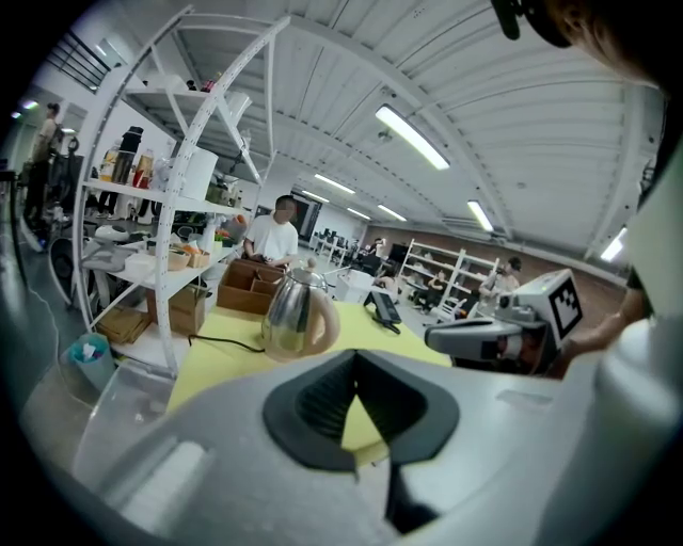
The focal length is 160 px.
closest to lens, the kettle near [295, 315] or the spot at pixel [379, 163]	the kettle near [295, 315]
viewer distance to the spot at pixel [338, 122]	6.8ft
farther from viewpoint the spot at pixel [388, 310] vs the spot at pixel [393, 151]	the spot at pixel [393, 151]
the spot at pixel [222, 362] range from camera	0.8ft
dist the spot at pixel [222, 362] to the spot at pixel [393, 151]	11.2ft
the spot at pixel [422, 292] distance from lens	13.0ft
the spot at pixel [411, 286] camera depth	14.9ft
